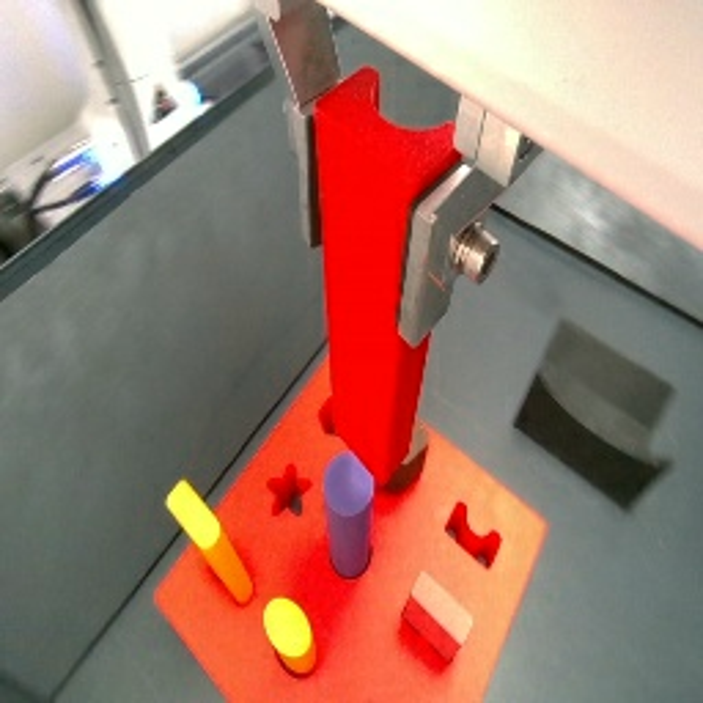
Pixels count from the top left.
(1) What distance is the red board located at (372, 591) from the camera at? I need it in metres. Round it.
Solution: Depth: 0.34 metres.
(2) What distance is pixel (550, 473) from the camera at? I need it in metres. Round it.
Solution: Depth: 0.43 metres.
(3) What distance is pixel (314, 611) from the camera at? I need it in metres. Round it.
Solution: Depth: 0.33 metres.
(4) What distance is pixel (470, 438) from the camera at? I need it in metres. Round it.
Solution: Depth: 0.45 metres.
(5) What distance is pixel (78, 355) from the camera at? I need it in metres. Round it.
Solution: Depth: 0.36 metres.
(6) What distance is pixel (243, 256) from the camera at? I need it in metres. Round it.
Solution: Depth: 0.45 metres.
